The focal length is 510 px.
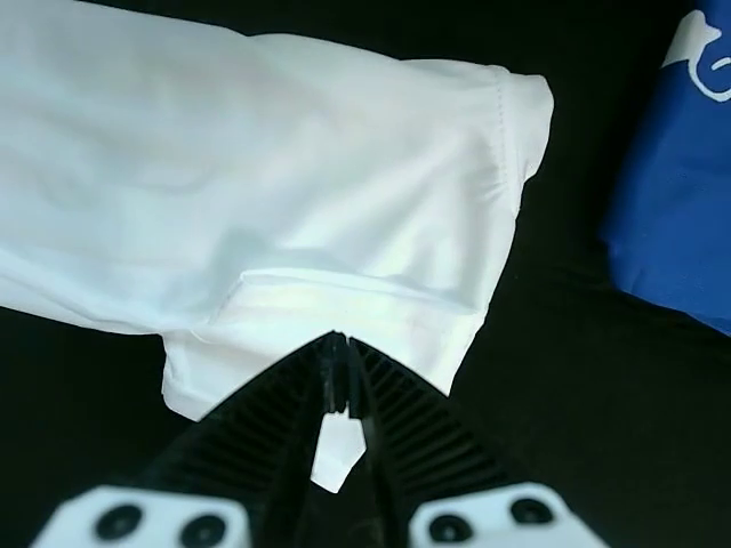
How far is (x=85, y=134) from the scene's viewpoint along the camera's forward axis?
0.223 m

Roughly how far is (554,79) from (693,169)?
73 millimetres

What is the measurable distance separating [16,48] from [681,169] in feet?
0.959

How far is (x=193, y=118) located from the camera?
228 millimetres

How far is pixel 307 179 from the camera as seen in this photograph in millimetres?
231

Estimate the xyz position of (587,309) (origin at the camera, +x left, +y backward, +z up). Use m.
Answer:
(-0.103, -0.259, -0.018)

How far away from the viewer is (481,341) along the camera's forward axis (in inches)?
10.29

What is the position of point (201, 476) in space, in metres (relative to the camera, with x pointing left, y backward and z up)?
(0.030, -0.085, -0.033)

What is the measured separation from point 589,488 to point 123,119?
294 millimetres

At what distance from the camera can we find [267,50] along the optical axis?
227 millimetres

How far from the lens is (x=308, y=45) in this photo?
0.225 meters

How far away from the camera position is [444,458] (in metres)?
0.090

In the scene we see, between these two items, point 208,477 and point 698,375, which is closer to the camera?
point 208,477

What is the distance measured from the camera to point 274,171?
230mm

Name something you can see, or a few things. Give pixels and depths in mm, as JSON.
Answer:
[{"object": "blue shirt", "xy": [687, 171], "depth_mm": 224}, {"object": "white shirt", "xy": [229, 171], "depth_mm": 228}]

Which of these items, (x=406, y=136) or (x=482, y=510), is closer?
(x=482, y=510)

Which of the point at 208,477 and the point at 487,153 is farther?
the point at 487,153

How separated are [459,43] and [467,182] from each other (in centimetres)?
6.2
